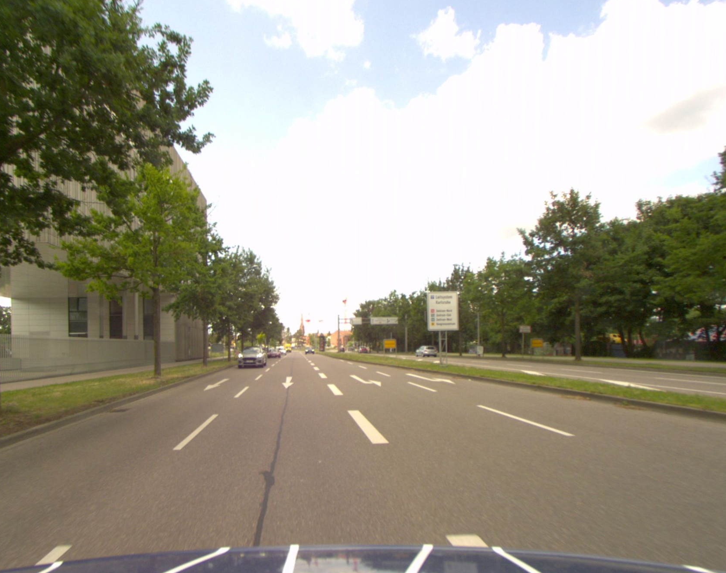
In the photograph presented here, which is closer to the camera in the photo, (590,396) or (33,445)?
(33,445)

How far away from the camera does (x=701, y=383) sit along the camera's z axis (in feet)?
55.6

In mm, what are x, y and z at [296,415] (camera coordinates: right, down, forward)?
(-1589, 3002, 8797)

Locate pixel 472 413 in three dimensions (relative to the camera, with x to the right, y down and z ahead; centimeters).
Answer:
(239, 289, 914)

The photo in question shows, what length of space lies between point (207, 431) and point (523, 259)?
32.1 meters

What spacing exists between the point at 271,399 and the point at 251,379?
728 centimetres

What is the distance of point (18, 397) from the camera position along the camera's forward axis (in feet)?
35.2

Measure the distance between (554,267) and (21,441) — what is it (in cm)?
3038

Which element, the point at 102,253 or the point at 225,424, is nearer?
the point at 225,424

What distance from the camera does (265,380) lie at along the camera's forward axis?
56.5ft

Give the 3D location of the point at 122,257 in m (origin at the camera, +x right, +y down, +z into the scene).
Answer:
(-9.13, -1.18, 13.90)

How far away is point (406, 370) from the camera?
73.1ft

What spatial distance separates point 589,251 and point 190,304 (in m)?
26.8

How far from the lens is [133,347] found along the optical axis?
92.5 feet

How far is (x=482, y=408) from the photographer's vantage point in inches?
386

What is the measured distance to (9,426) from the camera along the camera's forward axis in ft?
20.9

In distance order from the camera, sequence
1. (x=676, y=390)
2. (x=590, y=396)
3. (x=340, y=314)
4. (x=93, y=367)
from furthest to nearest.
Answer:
(x=340, y=314), (x=93, y=367), (x=676, y=390), (x=590, y=396)

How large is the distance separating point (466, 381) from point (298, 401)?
25.5ft

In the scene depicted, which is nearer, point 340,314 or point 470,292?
point 470,292

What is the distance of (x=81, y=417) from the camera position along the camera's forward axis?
25.5 feet

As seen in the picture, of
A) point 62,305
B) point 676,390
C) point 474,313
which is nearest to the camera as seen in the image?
point 676,390

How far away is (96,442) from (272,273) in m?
45.1

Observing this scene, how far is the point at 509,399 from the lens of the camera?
37.4ft
